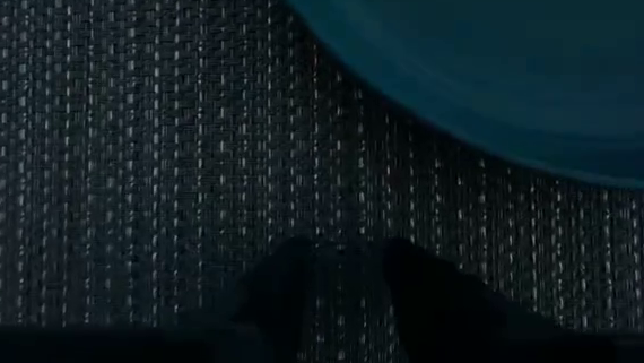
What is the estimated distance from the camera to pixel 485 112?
0.402 feet

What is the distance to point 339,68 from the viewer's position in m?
0.120

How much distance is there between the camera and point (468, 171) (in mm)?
118

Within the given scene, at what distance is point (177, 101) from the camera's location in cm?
11.8

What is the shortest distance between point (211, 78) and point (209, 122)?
0.015 meters

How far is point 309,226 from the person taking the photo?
115 mm

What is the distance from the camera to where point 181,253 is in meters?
0.109

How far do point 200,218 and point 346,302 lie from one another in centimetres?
5.3

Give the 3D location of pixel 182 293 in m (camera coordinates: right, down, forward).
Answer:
(-0.041, 0.032, 0.104)

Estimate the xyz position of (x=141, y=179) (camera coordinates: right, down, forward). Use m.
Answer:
(-0.057, -0.001, 0.114)

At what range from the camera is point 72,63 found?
118mm

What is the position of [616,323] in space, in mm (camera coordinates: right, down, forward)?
(91, 44, 114)

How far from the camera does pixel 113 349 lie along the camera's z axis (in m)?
0.034

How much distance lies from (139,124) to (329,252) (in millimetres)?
73

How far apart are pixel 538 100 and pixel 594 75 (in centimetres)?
2.2

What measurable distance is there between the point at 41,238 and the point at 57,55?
0.059 meters

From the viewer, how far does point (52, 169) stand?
11.4cm

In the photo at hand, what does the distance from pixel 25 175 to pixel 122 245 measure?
0.042m
